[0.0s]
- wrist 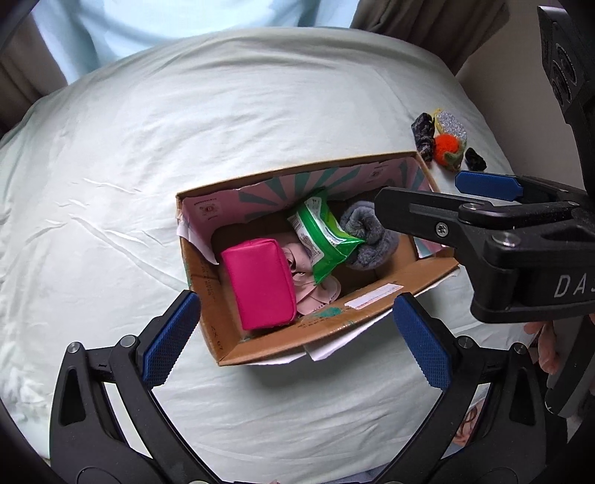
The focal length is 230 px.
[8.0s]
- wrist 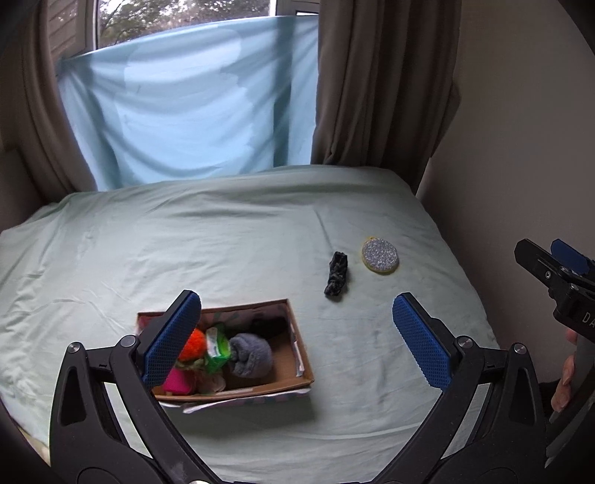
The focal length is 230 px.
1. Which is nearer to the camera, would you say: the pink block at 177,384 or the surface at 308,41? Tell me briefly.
Looks like the pink block at 177,384.
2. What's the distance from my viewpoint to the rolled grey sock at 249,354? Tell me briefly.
Looks like 35.9 cm.
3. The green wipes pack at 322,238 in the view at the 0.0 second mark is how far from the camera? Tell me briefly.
It's about 24.9 cm away.
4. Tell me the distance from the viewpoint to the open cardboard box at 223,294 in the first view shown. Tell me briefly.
25.8 cm.
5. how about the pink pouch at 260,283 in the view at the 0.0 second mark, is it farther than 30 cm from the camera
no
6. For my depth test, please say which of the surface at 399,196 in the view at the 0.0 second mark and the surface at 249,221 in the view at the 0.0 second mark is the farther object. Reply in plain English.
the surface at 249,221 in the view at the 0.0 second mark
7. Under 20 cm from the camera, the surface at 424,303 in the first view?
no
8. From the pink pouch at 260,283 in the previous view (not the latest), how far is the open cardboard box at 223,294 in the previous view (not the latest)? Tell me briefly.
~5.8 cm
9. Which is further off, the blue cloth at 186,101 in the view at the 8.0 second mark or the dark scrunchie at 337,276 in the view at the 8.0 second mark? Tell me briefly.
The blue cloth, it's more distant.
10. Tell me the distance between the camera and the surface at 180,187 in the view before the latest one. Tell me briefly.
30.1 cm, roughly.
